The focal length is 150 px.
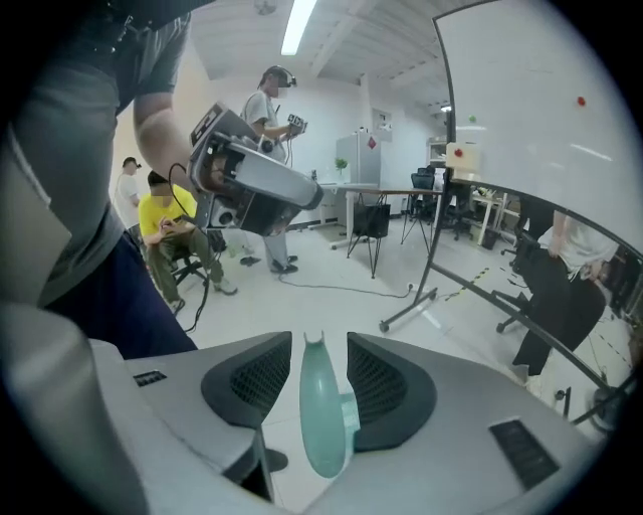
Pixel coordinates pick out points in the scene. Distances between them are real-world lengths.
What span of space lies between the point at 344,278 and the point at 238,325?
104.3 cm

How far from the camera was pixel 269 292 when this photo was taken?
1389mm

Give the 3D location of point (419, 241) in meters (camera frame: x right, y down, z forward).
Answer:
(1.639, -0.218, 2.196)

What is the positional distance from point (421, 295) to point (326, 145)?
2.870m

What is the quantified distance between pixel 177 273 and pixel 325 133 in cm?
331.4

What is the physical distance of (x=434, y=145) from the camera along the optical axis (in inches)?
121.33

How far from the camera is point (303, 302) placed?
4.081 feet

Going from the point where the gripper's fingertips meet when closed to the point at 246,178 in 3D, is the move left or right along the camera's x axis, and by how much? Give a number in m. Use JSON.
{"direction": "left", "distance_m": 0.059}

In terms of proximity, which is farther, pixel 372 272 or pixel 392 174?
pixel 392 174

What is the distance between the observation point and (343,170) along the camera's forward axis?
1717 millimetres

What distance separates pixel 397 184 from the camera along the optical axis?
3236mm

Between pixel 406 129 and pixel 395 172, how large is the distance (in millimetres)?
1179

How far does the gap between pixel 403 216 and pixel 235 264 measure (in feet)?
12.913

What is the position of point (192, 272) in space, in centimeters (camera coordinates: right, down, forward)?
(-154.9, 20.6, 155.8)

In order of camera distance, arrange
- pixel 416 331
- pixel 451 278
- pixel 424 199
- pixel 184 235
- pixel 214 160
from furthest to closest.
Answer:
pixel 424 199, pixel 184 235, pixel 416 331, pixel 451 278, pixel 214 160

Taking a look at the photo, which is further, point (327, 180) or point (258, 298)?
point (327, 180)

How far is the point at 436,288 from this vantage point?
3.470 feet

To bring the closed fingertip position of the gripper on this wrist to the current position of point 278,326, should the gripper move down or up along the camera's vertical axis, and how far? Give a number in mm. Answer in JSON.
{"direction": "down", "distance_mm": 466}

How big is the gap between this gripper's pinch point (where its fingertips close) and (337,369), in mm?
859

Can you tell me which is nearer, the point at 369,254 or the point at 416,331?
the point at 416,331

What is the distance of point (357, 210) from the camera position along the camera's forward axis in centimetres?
224.1

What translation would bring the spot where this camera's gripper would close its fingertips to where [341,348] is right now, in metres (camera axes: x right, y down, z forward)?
(0.147, 0.517, 0.736)

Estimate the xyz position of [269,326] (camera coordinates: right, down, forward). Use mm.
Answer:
(-357, 524, 1036)

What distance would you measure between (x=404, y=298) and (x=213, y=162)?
55.57 inches

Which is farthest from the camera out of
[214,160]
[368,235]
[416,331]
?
[368,235]

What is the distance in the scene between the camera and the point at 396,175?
3.118m

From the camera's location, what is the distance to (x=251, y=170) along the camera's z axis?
0.122 meters
